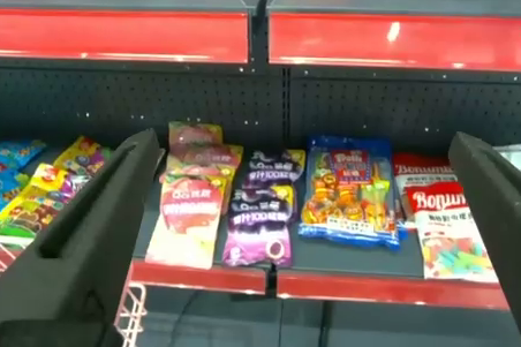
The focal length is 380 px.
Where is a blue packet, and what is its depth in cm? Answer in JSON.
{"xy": [349, 217], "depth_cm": 61.2}
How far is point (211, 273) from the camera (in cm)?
58.5
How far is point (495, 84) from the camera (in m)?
0.661
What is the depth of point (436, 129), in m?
0.737
